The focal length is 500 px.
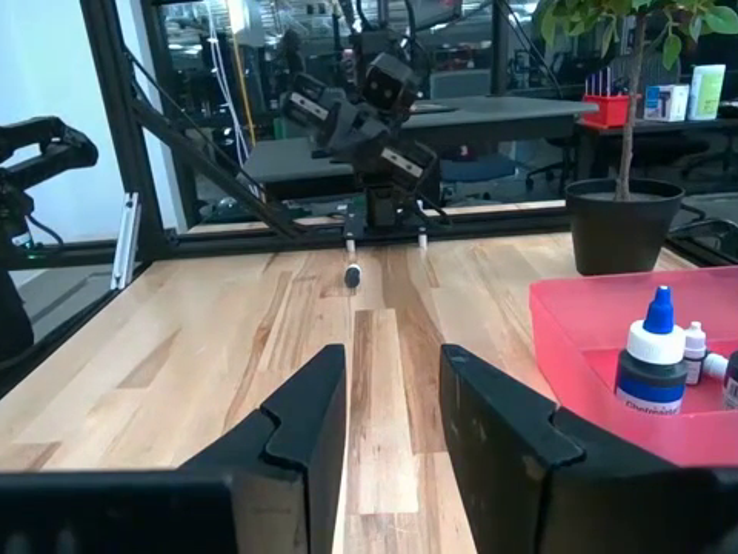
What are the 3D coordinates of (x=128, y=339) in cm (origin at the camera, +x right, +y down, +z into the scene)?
(-26.3, 6.8, 53.3)

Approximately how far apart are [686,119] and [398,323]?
2.421 meters

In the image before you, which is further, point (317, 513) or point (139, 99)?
point (139, 99)

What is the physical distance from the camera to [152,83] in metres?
0.748

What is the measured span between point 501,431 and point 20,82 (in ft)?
8.638

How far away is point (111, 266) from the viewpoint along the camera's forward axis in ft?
2.545

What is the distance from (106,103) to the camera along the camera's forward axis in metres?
0.701

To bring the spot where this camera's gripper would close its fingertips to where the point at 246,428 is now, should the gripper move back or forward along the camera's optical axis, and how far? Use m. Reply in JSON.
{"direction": "back", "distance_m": 0.041}

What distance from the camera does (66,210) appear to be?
2.382 m

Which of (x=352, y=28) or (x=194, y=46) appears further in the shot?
(x=194, y=46)

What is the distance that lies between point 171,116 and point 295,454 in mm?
804

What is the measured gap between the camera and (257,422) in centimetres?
7.0

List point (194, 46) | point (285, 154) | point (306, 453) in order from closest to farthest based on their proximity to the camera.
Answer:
point (306, 453) < point (285, 154) < point (194, 46)

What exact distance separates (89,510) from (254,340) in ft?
1.595

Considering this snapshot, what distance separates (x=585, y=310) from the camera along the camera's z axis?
1.416 ft

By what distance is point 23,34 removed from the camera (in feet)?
6.711

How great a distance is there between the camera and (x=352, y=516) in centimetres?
28.4

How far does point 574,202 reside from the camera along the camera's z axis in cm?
57.4

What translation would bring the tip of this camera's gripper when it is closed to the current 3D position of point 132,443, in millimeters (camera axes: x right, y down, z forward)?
(-180, 104, 249)

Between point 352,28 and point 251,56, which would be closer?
point 352,28

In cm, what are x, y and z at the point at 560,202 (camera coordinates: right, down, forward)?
(33.2, -12.9, 87.8)

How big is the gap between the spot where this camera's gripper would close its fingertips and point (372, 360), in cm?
35.1

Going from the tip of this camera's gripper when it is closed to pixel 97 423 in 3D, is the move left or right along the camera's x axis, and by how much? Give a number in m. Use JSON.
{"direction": "left", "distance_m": 0.222}

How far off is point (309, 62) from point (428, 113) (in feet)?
2.498

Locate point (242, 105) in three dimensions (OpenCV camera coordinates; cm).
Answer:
(-89.1, -120.4, 346.6)

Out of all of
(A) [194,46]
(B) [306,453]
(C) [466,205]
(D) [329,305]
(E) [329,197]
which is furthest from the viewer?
(A) [194,46]
